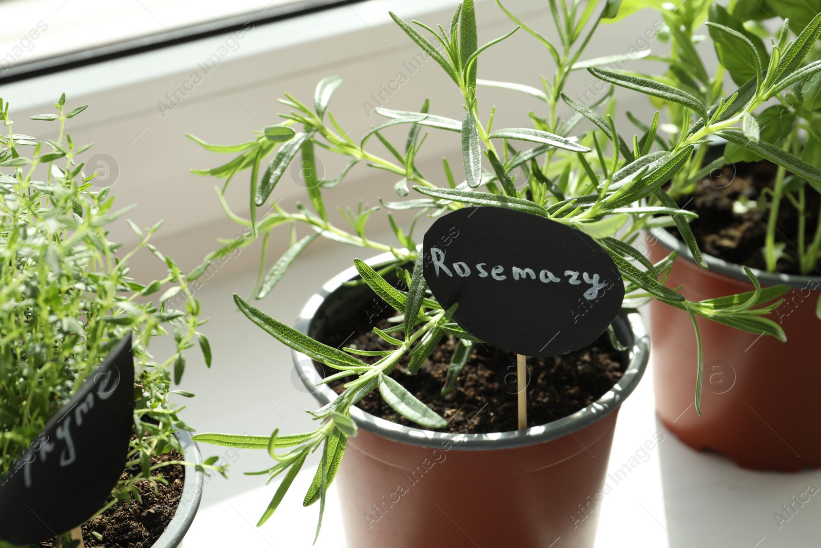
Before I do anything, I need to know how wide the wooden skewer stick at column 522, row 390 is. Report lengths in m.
0.003 m
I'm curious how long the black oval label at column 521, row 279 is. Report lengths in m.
0.064 m
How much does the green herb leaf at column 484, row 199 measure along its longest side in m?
0.041 m
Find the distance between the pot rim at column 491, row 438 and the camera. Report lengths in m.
0.380 m
